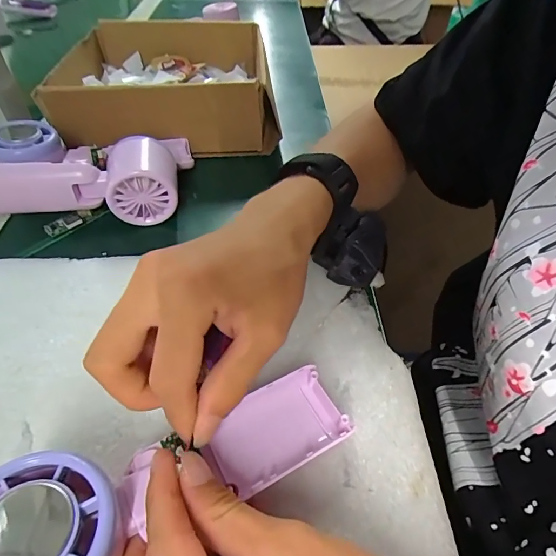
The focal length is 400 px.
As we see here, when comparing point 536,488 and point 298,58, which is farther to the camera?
point 298,58

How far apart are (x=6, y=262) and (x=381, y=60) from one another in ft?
2.747

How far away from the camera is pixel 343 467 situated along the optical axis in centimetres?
20.2

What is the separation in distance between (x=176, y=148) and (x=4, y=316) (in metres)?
0.217

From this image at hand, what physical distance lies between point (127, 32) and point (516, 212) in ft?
1.603

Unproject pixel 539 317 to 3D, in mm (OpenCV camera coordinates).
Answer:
(132, 20, 199)

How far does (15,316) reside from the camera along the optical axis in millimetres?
262

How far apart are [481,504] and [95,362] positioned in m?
0.233

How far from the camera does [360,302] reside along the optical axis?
27.7 cm

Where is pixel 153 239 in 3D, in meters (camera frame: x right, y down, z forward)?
(-0.106, -0.033, 0.340)

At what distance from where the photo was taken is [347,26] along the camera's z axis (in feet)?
3.769

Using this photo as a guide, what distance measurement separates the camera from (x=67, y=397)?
0.225m

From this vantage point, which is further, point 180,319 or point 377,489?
point 377,489

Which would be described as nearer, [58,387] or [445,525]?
[445,525]

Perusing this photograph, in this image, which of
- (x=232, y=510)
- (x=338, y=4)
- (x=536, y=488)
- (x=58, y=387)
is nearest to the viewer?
(x=232, y=510)

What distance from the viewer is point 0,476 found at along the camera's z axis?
14.8cm

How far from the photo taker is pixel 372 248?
0.268 meters

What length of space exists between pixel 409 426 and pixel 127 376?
0.146 m

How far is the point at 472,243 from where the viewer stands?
787 millimetres

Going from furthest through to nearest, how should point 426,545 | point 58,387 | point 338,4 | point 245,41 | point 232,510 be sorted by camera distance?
point 338,4, point 245,41, point 58,387, point 426,545, point 232,510

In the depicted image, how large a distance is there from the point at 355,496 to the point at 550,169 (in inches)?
7.29

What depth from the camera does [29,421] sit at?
0.218 m

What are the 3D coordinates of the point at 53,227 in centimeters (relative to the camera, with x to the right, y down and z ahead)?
(-18.4, -4.2, 32.9)
